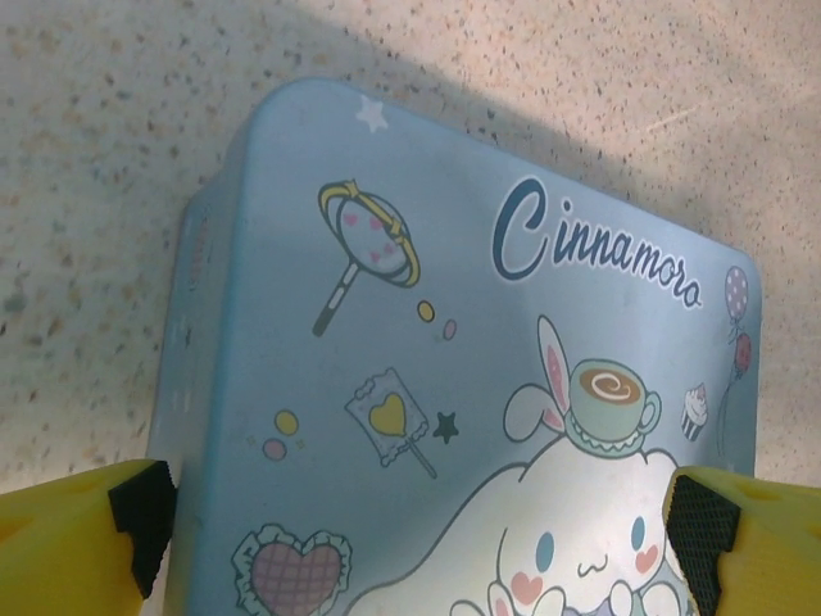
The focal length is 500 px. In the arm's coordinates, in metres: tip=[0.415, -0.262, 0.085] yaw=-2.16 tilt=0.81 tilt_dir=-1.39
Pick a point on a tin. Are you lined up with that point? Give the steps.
Tin: at (423, 359)
Going straight down, the gripper lands at: (417, 490)
Offset right in the picture ≈ -0.001 m
Offset up in the picture ≈ 0.025 m
Picture right, in the arm's axes = (cos(yaw), sin(yaw)) = (cos(-2.16), sin(-2.16)) = (-0.556, -0.831)
Picture up, in the arm's axes = (-sin(yaw), cos(yaw)) = (0.831, -0.556)
Move = offset right × picture right + offset up × picture up = -0.001 × (-0.556, -0.831) + 0.025 × (0.831, -0.556) = (0.021, -0.013) m
New position = tip + move = (0.415, -0.262) + (0.021, -0.013) = (0.436, -0.275) m
Distance to move = √(0.021² + (-0.013)²) = 0.025 m
Lined up (within 0.02 m)? 0.025 ≥ 0.02, so no
